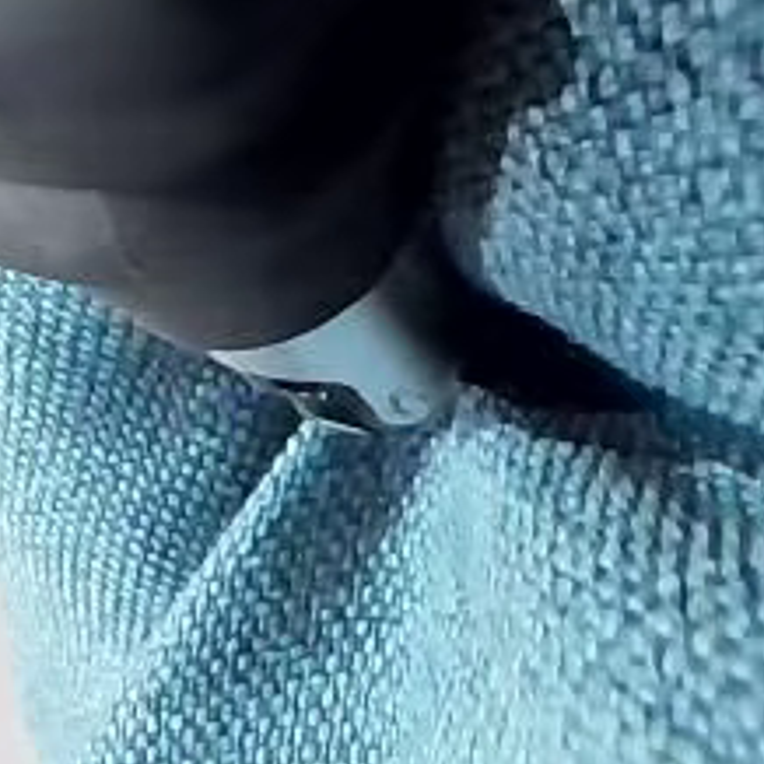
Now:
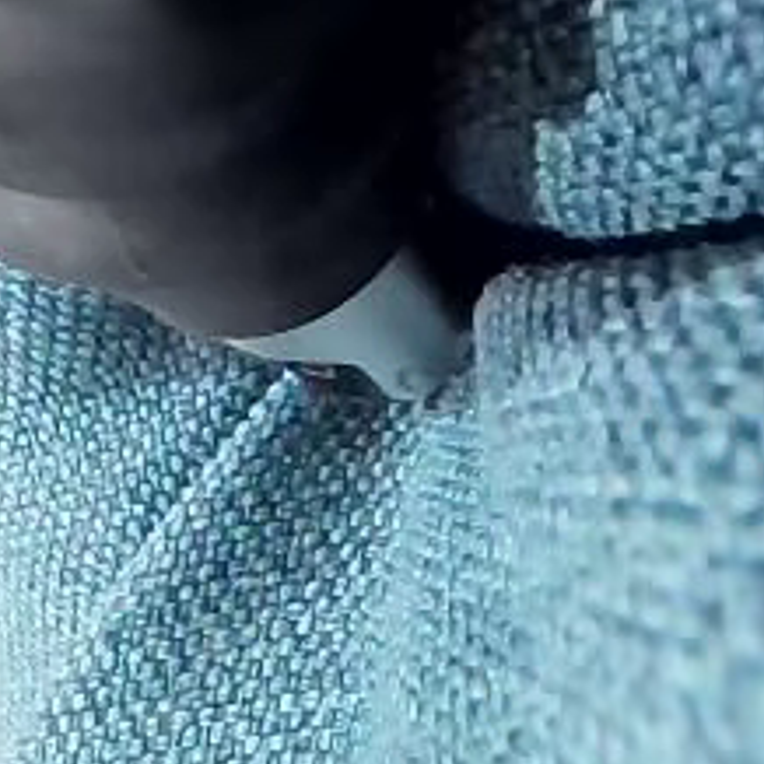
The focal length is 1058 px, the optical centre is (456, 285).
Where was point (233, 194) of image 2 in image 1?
on the gripper
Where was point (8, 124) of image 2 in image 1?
on the gripper
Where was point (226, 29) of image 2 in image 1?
on the gripper
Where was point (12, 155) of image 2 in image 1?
on the gripper
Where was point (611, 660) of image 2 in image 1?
out of view
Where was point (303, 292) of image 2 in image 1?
on the gripper
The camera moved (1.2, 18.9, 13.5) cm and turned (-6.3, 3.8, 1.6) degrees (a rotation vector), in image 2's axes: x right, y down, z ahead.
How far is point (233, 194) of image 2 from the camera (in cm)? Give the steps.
Match in image 1: it moves with the camera, so can't triangulate
Depth by eye ≈ 7.0 cm
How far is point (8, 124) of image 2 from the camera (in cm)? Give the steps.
Match in image 1: it moves with the camera, so can't triangulate
Depth by eye ≈ 6.2 cm
